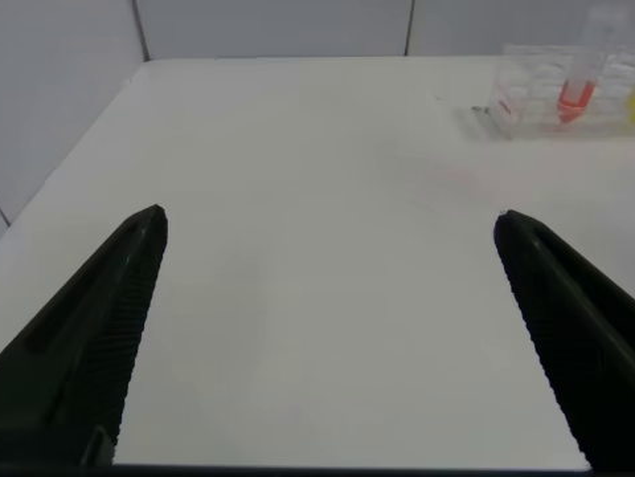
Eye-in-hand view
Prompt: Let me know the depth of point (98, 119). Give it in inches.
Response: Point (98, 119) sits about 19 in away.

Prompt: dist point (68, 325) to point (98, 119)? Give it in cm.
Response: About 48 cm.

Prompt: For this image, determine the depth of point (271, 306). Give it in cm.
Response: The depth is 29 cm.

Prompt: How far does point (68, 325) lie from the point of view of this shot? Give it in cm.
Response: 7 cm, roughly.

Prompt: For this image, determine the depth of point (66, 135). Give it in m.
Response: Somewhere near 0.42 m.

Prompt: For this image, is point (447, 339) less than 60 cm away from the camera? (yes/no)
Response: yes

